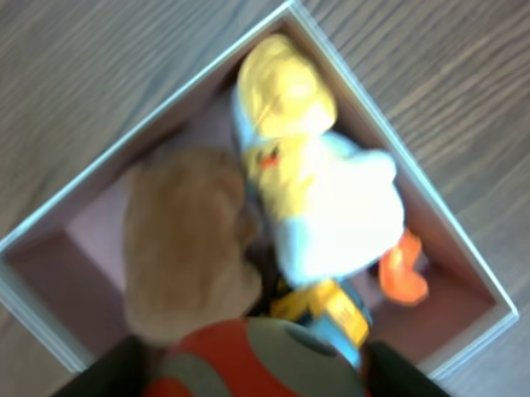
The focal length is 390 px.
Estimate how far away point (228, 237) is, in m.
0.208
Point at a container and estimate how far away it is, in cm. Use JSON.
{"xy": [48, 270], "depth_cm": 23.3}
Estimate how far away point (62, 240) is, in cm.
26.4
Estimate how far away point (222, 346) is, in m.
0.081
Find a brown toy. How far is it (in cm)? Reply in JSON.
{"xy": [191, 228], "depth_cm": 20.4}
